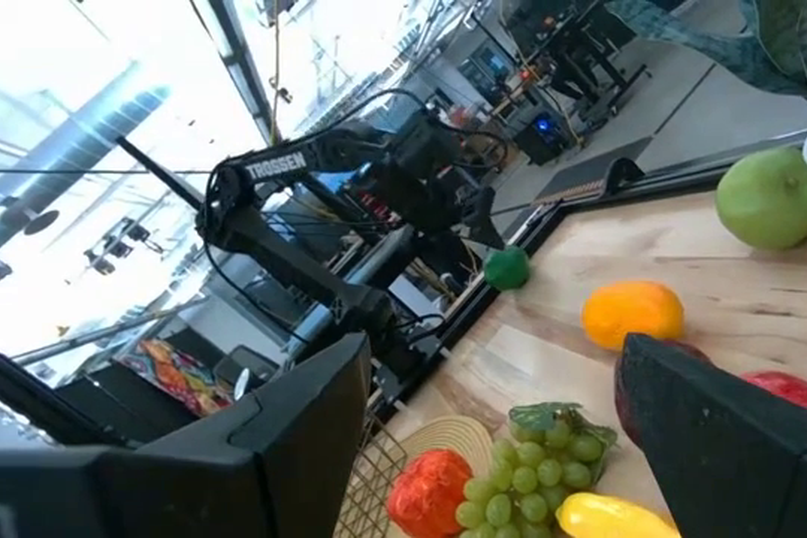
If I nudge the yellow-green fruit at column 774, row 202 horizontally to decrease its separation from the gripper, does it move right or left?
left

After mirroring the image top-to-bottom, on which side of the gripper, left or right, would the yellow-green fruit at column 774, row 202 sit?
right

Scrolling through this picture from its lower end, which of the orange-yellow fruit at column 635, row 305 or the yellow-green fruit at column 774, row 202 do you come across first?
the orange-yellow fruit

